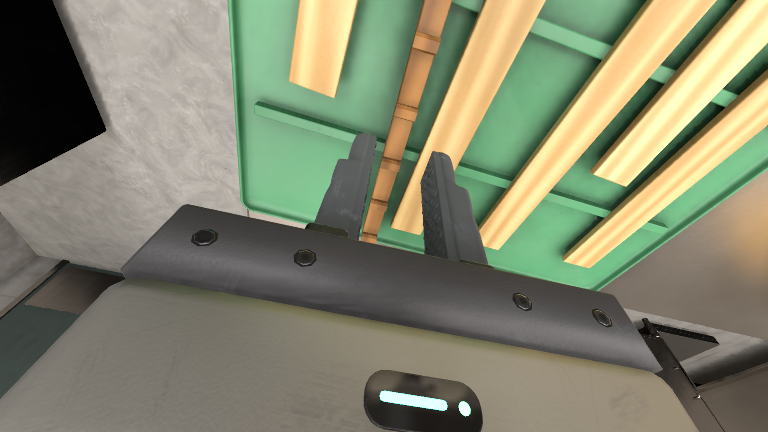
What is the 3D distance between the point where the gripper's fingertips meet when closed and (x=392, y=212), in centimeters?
12.1

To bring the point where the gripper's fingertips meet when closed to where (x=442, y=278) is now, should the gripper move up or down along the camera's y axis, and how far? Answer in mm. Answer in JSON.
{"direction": "down", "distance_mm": 44}

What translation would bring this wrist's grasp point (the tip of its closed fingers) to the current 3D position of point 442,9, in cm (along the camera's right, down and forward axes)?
(2.2, -7.9, -0.1)

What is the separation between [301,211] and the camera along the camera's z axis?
27.5 cm

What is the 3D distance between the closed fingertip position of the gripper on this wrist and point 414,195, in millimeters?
89

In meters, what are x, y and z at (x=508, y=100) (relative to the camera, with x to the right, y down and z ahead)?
(0.086, -0.080, 0.195)

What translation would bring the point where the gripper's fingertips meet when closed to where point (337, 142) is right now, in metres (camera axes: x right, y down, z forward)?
(-0.045, -0.029, 0.075)

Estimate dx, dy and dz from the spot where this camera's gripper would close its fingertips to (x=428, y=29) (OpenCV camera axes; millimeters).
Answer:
(16, -73, 5)

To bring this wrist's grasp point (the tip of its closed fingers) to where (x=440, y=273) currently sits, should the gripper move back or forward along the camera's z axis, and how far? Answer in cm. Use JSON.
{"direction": "back", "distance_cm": 8.4}

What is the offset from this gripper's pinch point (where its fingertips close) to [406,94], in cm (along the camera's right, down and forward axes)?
(0.6, -4.7, 2.8)

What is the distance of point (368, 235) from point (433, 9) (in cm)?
17.2

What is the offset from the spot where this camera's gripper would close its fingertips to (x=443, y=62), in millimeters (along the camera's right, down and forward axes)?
(30, -70, 33)

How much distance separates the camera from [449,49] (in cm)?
17.8

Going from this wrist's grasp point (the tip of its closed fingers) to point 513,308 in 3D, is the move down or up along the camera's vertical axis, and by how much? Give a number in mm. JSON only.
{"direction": "down", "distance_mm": 51}

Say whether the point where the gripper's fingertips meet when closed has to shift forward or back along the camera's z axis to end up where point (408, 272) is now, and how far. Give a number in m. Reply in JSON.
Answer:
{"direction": "back", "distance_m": 0.086}

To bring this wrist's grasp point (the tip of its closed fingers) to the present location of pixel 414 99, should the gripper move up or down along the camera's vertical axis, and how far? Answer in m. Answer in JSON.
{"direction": "up", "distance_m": 0.044}

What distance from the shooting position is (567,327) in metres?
0.063

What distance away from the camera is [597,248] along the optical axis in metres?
0.261
